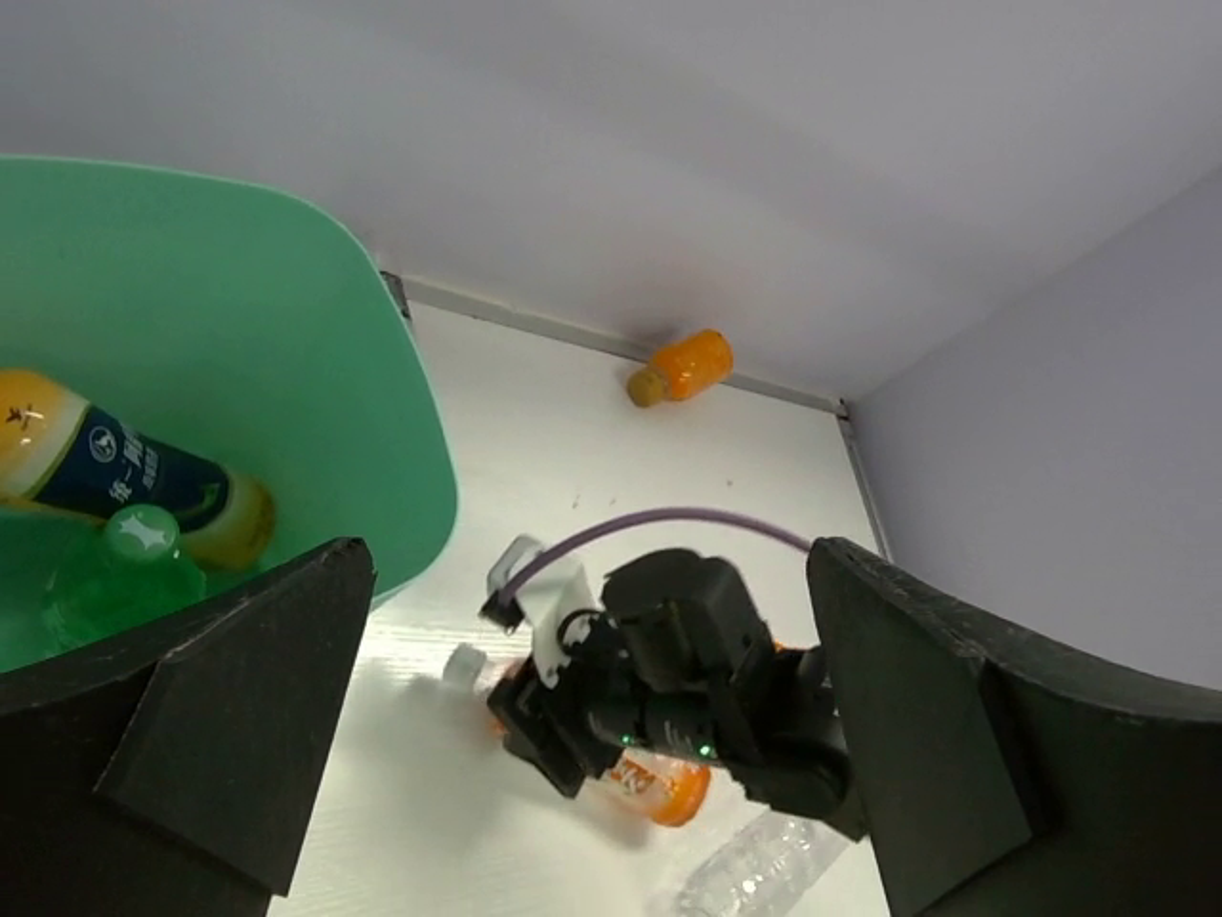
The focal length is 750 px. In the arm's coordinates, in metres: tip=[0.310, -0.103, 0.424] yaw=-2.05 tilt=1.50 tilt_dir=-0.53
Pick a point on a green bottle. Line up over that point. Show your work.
Green bottle: pixel (130, 556)
Spot straight below the gripper: (220, 832)
Offset right in the image ≈ -0.087 m
Offset up in the image ≈ 0.090 m
Image right, in the arm's axes = (cos(yaw), sin(yaw)) = (cos(-2.05), sin(-2.05)) = (-0.461, -0.887)
Image up, in the arm's axes = (-sin(yaw), cos(yaw)) = (0.887, -0.461)
Move = offset right * image right + offset up * image up = -0.087 * (-0.461, -0.887) + 0.090 * (0.887, -0.461) = (0.120, 0.036) m
New position = tip + move = (0.310, -0.103) + (0.120, 0.036) = (0.430, -0.067) m
Distance to move = sqrt(0.120^2 + 0.036^2) = 0.125 m
Lined up before the move (within 0.02 m)? 0.125 >= 0.02, so no
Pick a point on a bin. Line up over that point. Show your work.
Bin: pixel (411, 411)
Spot straight below the gripper: (220, 832)
Offset right in the image ≈ 0.004 m
Offset up in the image ≈ 0.151 m
Image right, in the arm's axes = (cos(yaw), sin(yaw)) = (cos(-2.05), sin(-2.05)) = (-0.461, -0.887)
Image up, in the arm's axes = (-sin(yaw), cos(yaw)) = (0.887, -0.461)
Move = offset right * image right + offset up * image up = 0.004 * (-0.461, -0.887) + 0.151 * (0.887, -0.461) = (0.132, -0.073) m
New position = tip + move = (0.310, -0.103) + (0.132, -0.073) = (0.442, -0.176) m
Distance to move = sqrt(0.132^2 + (-0.073)^2) = 0.151 m
Lined up before the move (within 0.02 m)? 0.151 >= 0.02, so no
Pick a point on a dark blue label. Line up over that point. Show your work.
Dark blue label: pixel (119, 470)
Spot straight below the gripper: (220, 832)
Offset right in the image ≈ -0.108 m
Offset up in the image ≈ 0.140 m
Image right, in the arm's axes = (cos(yaw), sin(yaw)) = (cos(-2.05), sin(-2.05)) = (-0.461, -0.887)
Image up, in the arm's axes = (-sin(yaw), cos(yaw)) = (0.887, -0.461)
Move = offset right * image right + offset up * image up = -0.108 * (-0.461, -0.887) + 0.140 * (0.887, -0.461) = (0.174, 0.031) m
New position = tip + move = (0.310, -0.103) + (0.174, 0.031) = (0.484, -0.072) m
Distance to move = sqrt(0.174^2 + 0.031^2) = 0.177 m
Lined up before the move (within 0.02 m)? 0.177 >= 0.02, so no
